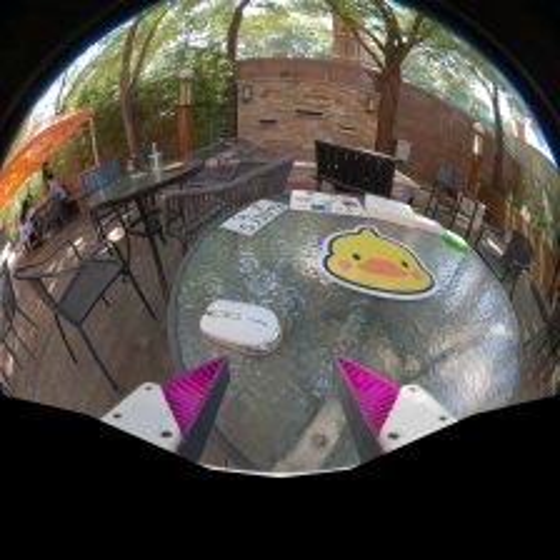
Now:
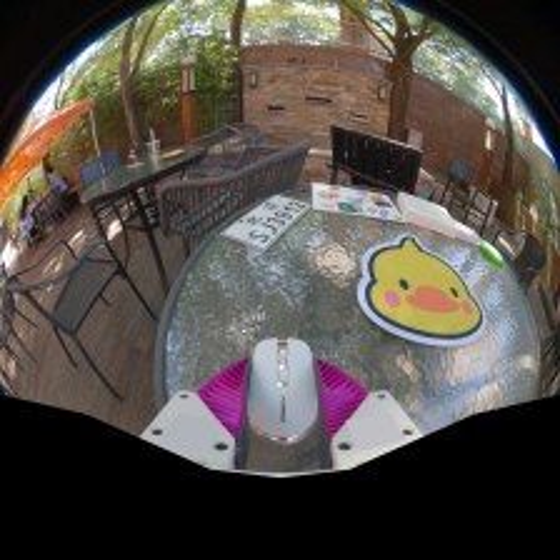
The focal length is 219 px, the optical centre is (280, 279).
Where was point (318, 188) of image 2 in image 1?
[297, 194]
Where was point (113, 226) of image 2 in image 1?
[113, 233]
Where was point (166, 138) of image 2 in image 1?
[164, 151]
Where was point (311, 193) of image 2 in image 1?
[290, 198]
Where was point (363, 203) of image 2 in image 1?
[333, 204]
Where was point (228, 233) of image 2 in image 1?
[222, 226]
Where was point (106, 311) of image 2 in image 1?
[106, 311]
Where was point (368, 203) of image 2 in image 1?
[337, 204]
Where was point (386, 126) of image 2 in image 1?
[374, 137]
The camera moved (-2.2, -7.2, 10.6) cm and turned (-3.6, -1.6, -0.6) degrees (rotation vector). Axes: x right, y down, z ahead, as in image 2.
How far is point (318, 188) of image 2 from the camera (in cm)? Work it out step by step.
Same point in image 1: (297, 194)
Lens distortion: too large to triangulate
Estimated depth ≈ 49.0 cm
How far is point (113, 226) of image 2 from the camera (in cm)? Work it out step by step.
Same point in image 1: (113, 233)
Lens distortion: too large to triangulate
Estimated depth ≈ 185.9 cm
